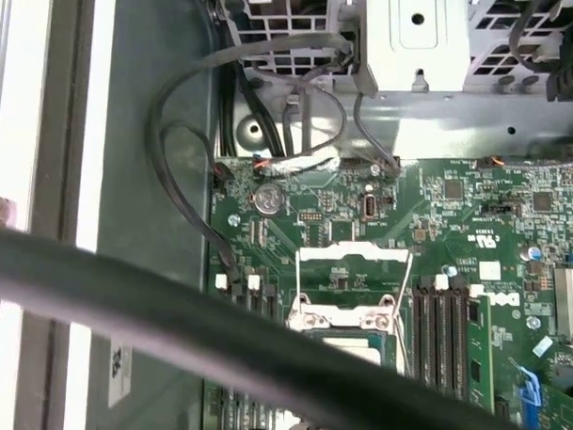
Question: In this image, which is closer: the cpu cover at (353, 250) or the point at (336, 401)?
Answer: The point at (336, 401)

